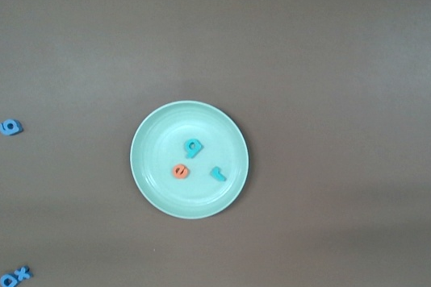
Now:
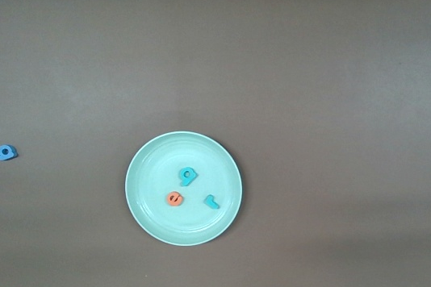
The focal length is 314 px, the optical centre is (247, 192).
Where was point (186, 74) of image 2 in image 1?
[189, 41]
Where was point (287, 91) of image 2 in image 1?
[294, 56]
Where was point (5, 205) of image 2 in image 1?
[13, 181]
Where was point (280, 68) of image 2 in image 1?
[287, 32]
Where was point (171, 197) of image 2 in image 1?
[177, 170]
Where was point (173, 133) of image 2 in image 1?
[177, 103]
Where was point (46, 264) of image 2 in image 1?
[56, 238]
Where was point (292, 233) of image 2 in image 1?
[301, 205]
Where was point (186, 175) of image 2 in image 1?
[191, 147]
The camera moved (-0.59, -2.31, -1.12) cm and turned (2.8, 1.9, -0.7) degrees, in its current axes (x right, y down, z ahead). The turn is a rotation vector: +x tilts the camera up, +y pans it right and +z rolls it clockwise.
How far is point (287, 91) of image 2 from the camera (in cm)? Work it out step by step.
Same point in image 1: (294, 56)
Lens distortion: small
Corrected for the turn = (294, 56) rotated by (-2.8, -1.9, 0.7) degrees = (284, 75)
Disparity in y = 75 - 91 = -16 px
Pixels from centre = 75 - 192 = -117 px
Depth = (focal length * move down - pixels from centre * move ahead) / disparity = (314 * (-2.31) - (-117) * (-1.12)) / (-16) = (-725.34 - 131.04) / (-16) = -856.38 / (-16) = 53.5 cm
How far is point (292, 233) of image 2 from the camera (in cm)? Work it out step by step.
Same point in image 1: (301, 205)
Lens distortion: small
Corrected for the turn = (301, 205) rotated by (-2.8, -1.9, 0.7) degrees = (290, 221)
Disparity in y = 221 - 233 = -12 px
Pixels from centre = 221 - 192 = 29 px
Depth = (focal length * move down - pixels from centre * move ahead) / disparity = (314 * (-2.31) - 29 * (-1.12)) / (-12) = (-725.34 - (-32.48)) / (-12) = -692.86 / (-12) = 57.7 cm
